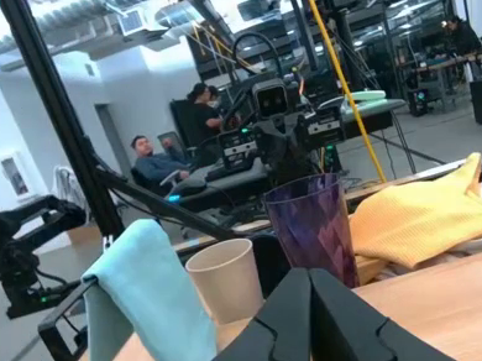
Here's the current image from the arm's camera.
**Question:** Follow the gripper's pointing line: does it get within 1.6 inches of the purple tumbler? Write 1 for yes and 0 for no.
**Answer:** 0

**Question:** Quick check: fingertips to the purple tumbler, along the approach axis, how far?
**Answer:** 11.2 inches

